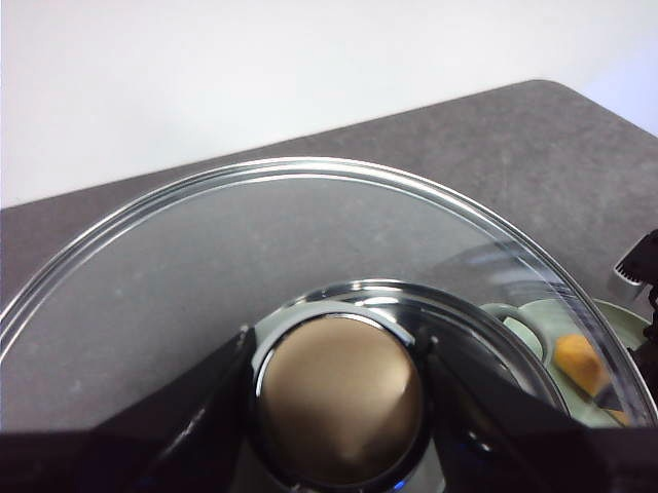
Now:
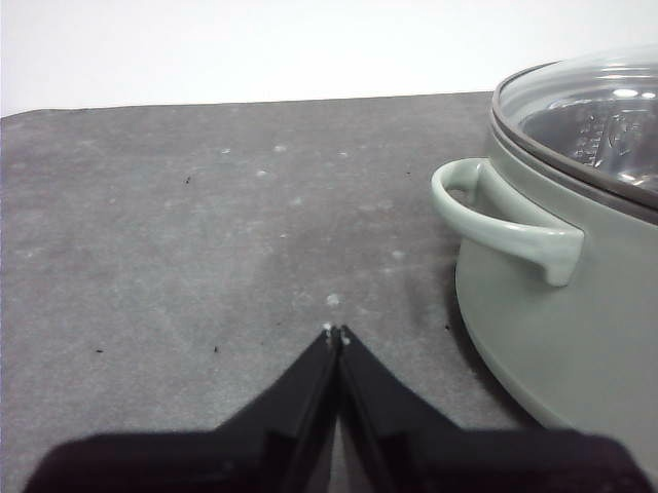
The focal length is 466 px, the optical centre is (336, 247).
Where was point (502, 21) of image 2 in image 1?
[254, 98]
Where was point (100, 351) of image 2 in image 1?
out of view
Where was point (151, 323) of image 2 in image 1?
out of view
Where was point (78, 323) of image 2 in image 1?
out of view
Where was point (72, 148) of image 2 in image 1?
out of view
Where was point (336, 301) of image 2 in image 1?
out of view
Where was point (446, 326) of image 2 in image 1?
out of view
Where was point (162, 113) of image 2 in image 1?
out of view
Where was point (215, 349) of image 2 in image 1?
out of view
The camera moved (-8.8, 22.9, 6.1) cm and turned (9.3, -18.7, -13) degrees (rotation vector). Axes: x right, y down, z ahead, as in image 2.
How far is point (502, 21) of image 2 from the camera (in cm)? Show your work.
In image 1: (254, 98)
Lens distortion: small
Corrected for the turn = (254, 98) rotated by (-9.3, 18.7, 13) degrees = (433, 180)
Parallax in y = 180 - 21 = 159 px
Pixels from centre = 180 - 247 = -67 px
Depth = (focal length * move down - pixels from centre * move ahead) / parallax = (466 * 22.9 - (-67) * 6.1) / 159 = (10671.4 - (-408.7)) / 159 = 11080.1 / 159 = 69.7 cm
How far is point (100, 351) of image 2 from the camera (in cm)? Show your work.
In image 1: out of view, so can't triangulate
Depth by eye ~ 29.3 cm
